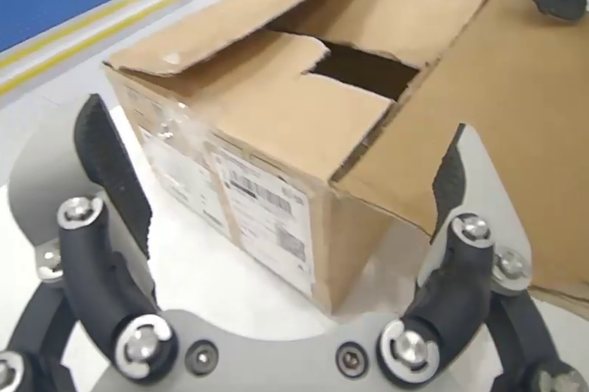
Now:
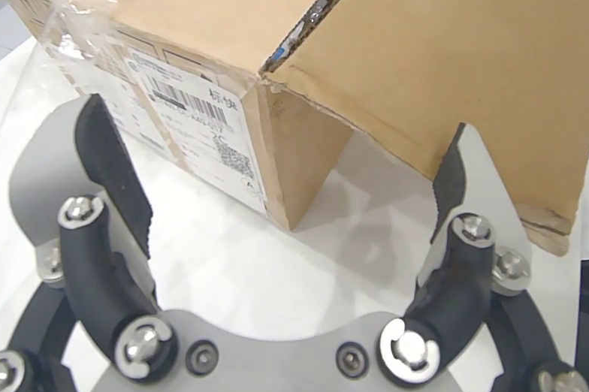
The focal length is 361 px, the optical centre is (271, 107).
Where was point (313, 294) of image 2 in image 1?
hidden
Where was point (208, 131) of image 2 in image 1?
[272, 218]
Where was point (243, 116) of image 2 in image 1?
[308, 211]
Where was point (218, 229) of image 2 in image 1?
[265, 306]
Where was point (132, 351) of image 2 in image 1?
on the gripper
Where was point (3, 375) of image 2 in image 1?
on the gripper
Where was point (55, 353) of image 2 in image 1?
on the gripper
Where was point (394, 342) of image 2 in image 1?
on the gripper
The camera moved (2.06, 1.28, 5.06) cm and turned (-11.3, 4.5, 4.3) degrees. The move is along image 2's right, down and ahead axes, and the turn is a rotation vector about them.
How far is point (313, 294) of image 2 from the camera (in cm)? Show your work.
In image 1: hidden, so can't triangulate
Estimated depth ≈ 23.4 cm
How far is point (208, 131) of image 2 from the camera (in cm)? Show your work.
In image 1: (272, 218)
Lens distortion: small
With the camera's turn undone = (272, 218) rotated by (11.3, -4.5, -4.3) degrees = (249, 144)
Parallax in x = 249 − 208 = 41 px
Pixels from centre = 249 − 271 = -22 px
Depth = (focal length × move right − pixels from centre × move ahead) ÷ parallax = (361 × 2.06 − (-22) × 5.06) ÷ 41 = (743.66 − (-111.32)) ÷ 41 = 854.98 ÷ 41 = 20.9 cm
